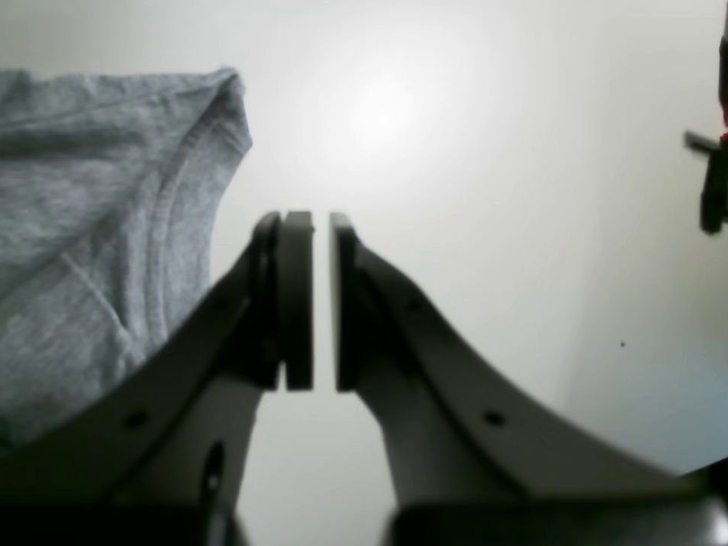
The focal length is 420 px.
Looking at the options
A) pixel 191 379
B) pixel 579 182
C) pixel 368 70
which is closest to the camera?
pixel 191 379

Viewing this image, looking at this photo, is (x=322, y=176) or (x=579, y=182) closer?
(x=322, y=176)

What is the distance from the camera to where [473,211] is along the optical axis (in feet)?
0.913

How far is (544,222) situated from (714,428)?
0.318m

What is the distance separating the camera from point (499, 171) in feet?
0.954

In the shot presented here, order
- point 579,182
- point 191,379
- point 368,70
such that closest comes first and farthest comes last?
point 191,379 → point 368,70 → point 579,182

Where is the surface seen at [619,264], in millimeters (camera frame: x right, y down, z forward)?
(207, -7, 364)

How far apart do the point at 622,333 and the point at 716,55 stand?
0.327 metres

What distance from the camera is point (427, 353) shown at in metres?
0.071

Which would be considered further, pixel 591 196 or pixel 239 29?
pixel 591 196

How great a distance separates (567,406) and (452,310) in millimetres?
134

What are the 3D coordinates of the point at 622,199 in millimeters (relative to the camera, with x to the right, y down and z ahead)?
(211, -61, 367)

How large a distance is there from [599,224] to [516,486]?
1.145 ft

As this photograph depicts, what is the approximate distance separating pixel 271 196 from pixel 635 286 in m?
0.326

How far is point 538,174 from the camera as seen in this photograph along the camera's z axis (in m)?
0.312

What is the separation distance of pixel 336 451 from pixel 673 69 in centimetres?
45.6

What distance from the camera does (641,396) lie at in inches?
14.89

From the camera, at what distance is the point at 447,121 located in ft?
0.877

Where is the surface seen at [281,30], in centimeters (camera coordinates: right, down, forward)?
(-4.3, -12.4, 20.9)

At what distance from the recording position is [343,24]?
0.751ft

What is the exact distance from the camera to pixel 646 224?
0.386m

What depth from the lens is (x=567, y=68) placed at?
332 millimetres

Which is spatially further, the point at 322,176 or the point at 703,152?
the point at 703,152
